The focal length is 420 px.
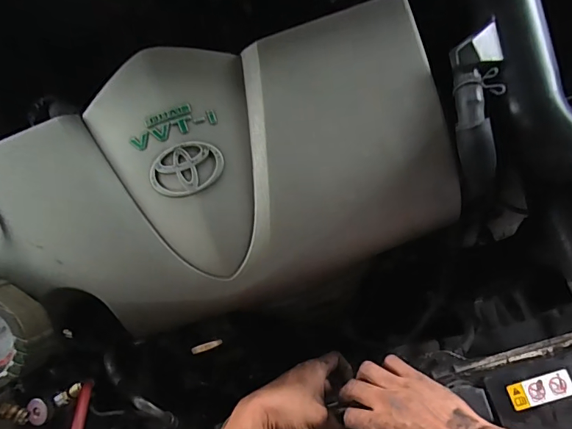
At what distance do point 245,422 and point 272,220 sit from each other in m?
0.20

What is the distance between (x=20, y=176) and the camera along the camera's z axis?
1.325ft

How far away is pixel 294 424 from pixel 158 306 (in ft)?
0.61

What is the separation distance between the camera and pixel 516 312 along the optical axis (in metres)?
0.53

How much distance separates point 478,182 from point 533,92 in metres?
0.09

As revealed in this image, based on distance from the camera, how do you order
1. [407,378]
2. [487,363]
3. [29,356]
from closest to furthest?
[29,356] → [407,378] → [487,363]

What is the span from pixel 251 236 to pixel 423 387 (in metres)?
0.22

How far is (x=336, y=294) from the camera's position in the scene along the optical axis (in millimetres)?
604

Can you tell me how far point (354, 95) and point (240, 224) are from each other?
0.508ft

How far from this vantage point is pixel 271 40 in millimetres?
390

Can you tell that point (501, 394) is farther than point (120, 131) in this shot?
Yes

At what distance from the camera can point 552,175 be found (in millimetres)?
405

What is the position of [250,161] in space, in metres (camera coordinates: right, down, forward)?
(-0.034, -0.049, 0.401)

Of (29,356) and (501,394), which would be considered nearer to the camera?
(29,356)

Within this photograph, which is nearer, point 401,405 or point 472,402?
point 401,405

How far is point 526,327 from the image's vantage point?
51.5 centimetres

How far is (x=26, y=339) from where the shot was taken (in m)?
0.37

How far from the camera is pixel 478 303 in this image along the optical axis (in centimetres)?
54.6

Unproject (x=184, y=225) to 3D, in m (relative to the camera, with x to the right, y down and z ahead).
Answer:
(-0.096, 0.010, 0.399)

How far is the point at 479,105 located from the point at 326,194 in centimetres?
15.0

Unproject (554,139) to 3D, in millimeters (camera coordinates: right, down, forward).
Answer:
(237, -66, 386)

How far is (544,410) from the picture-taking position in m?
0.43

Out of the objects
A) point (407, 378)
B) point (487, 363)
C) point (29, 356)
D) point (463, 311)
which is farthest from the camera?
point (463, 311)
